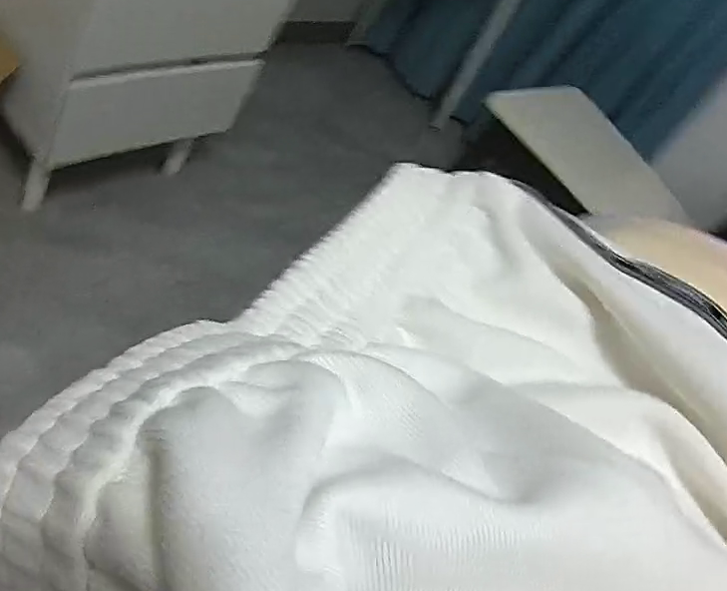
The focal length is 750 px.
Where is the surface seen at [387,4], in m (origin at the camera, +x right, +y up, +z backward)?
(0.078, 0.832, -2.006)

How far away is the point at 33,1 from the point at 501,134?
29.85 inches

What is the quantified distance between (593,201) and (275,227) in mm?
589

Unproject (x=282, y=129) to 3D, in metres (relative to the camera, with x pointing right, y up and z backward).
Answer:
(-0.173, 0.374, -1.631)

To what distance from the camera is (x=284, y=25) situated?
6.125ft

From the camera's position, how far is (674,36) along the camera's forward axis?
164.0cm

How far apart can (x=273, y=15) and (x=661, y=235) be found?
0.781 metres

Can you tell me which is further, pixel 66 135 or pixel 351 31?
pixel 351 31

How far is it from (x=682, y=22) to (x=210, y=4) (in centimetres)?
117.7

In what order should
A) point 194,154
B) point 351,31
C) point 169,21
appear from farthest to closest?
point 351,31 > point 194,154 > point 169,21

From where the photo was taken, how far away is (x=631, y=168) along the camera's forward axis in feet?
4.463

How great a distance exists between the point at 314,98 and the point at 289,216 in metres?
0.468

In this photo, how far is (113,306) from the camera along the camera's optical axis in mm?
1107

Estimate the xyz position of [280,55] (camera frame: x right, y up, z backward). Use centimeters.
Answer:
(-20.1, 62.7, -185.3)

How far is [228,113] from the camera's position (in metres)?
1.281

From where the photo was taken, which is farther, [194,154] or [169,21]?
[194,154]

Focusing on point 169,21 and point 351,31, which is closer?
point 169,21

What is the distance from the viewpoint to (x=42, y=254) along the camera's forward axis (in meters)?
1.105

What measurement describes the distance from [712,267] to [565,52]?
1407 mm

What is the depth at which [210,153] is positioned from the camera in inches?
57.39

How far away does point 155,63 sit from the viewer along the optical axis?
1.056 metres

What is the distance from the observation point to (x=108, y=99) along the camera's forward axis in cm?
104.5

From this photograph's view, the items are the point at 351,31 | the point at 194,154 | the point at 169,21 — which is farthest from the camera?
the point at 351,31
